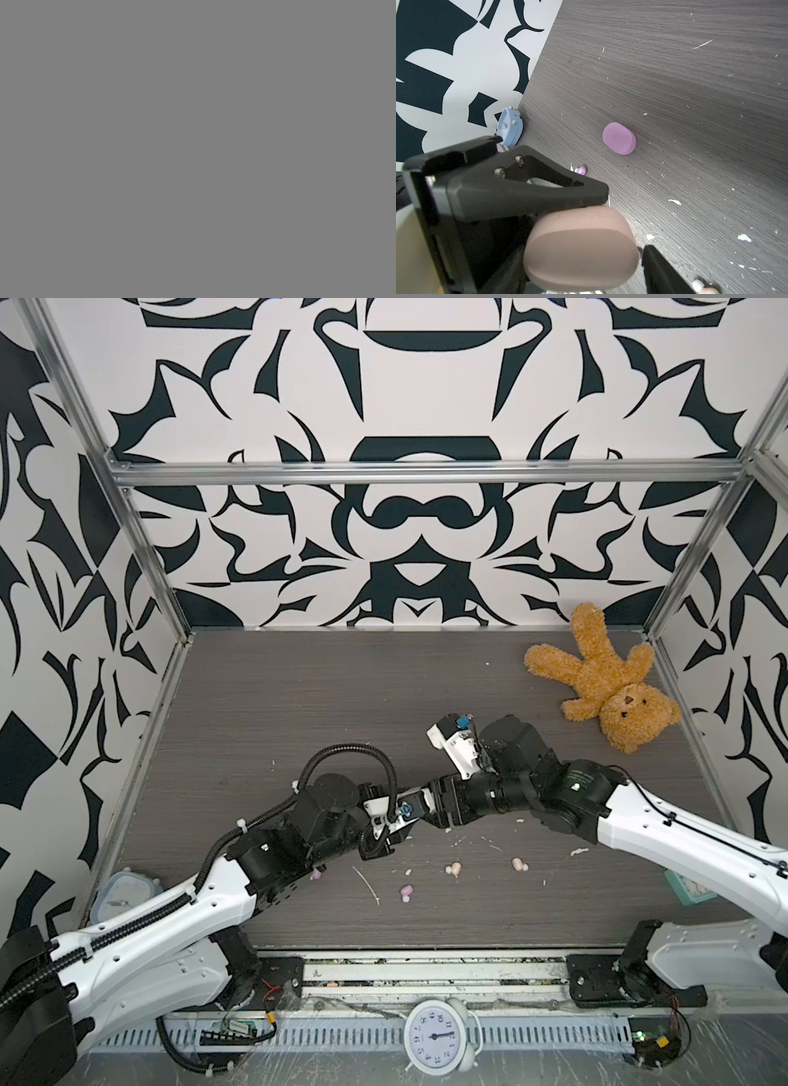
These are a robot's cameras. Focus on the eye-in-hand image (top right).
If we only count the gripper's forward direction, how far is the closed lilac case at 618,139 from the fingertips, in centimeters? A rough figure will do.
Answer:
20 centimeters
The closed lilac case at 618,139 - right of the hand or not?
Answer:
yes
